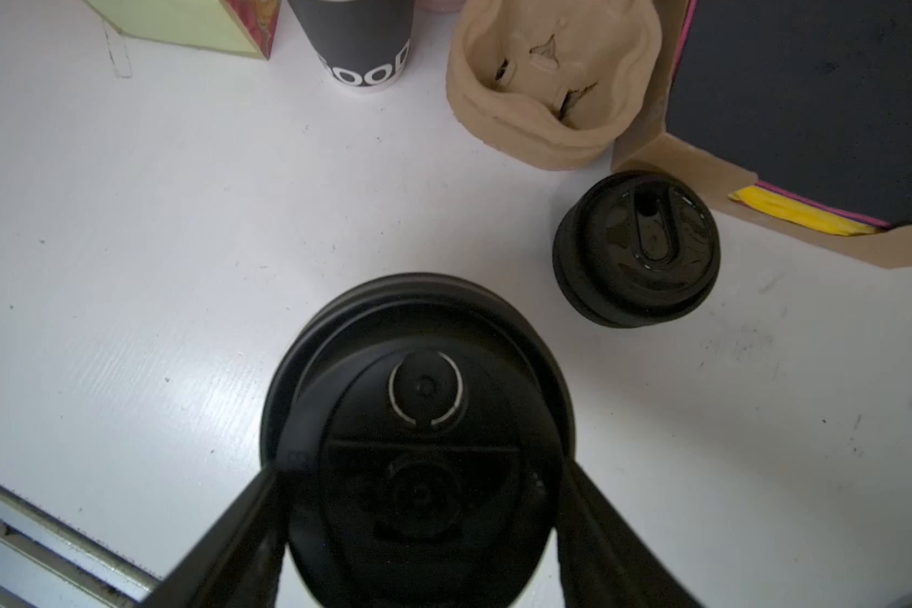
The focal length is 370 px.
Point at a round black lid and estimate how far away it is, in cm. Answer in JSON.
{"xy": [416, 406], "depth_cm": 8.6}
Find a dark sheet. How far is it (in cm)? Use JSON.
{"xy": [802, 78], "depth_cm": 22.2}
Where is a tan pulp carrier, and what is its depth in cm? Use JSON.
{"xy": [554, 66], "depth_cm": 23.7}
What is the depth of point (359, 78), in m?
0.245
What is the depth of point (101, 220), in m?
0.253
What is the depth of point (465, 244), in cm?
25.7
